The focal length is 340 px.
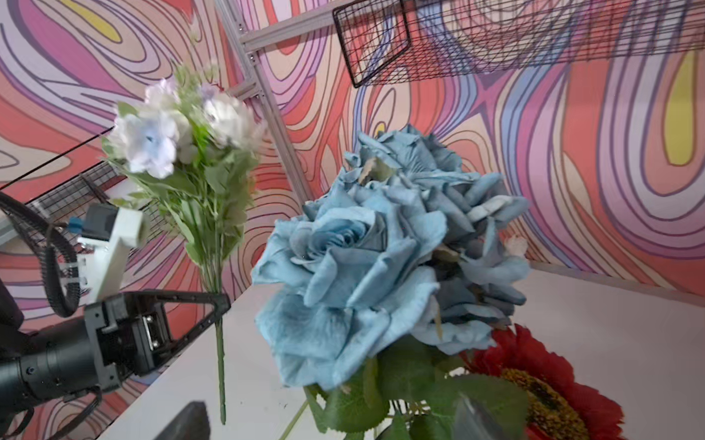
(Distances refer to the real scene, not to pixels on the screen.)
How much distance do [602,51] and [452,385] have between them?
1.509ft

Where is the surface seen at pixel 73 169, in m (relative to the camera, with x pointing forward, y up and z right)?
(0.574, 0.084, -0.502)

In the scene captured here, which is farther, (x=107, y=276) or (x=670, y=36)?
(x=670, y=36)

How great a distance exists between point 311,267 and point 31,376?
264 millimetres

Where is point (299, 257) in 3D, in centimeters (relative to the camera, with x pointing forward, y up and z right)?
(14.7, -1.6, -2.4)

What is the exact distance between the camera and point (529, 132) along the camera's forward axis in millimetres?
539

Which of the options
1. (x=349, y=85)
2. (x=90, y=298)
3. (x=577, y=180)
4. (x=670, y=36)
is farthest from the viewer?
(x=349, y=85)

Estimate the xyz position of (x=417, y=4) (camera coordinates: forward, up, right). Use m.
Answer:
(0.532, 0.312, 0.097)

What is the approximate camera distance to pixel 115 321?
0.25 metres

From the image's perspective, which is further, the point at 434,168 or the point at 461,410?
the point at 434,168

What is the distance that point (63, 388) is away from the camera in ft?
0.82

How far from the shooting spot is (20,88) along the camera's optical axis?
0.51m

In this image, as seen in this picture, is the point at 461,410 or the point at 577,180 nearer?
the point at 461,410

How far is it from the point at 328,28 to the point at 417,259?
2.056 ft

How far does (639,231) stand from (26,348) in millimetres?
729

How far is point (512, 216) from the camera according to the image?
0.18 meters

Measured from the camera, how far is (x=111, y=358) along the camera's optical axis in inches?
9.95

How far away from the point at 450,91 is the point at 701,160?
1.068 ft

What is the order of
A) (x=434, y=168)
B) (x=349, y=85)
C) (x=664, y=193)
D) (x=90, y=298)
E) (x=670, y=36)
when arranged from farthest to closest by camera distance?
(x=349, y=85)
(x=664, y=193)
(x=670, y=36)
(x=90, y=298)
(x=434, y=168)

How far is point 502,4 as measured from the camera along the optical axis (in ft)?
1.55

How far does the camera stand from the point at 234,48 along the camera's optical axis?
77.6cm

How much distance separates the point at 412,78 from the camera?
608 millimetres

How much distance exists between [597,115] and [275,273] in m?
0.51
